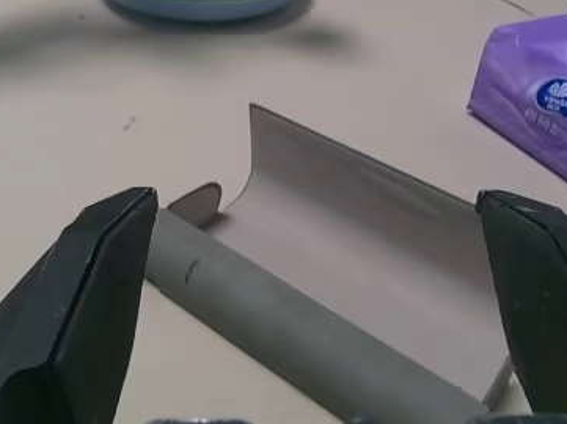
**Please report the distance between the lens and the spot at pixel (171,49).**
44.5 cm

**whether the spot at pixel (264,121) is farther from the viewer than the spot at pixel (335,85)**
Nope

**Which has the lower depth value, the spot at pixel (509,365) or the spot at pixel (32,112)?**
The spot at pixel (509,365)

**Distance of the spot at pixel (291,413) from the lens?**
22.9 cm

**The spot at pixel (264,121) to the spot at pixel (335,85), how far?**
14.2 cm

